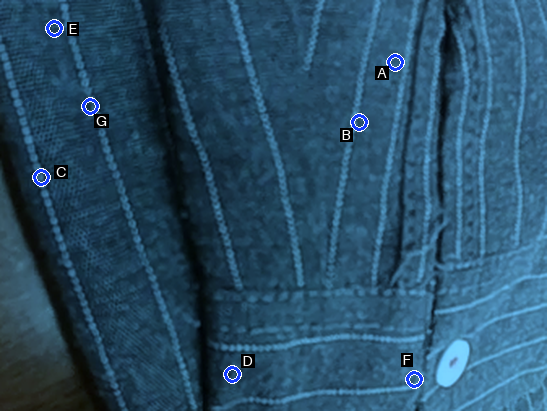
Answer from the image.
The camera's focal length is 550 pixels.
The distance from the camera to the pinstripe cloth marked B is 8.7 centimetres.
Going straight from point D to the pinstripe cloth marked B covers 4.5 centimetres.
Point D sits 8.2 centimetres from the camera.
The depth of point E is 6.3 centimetres.
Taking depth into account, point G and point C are 1.1 centimetres apart.
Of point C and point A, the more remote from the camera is point A.
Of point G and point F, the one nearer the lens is point G.
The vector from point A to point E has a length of 5.5 centimetres.
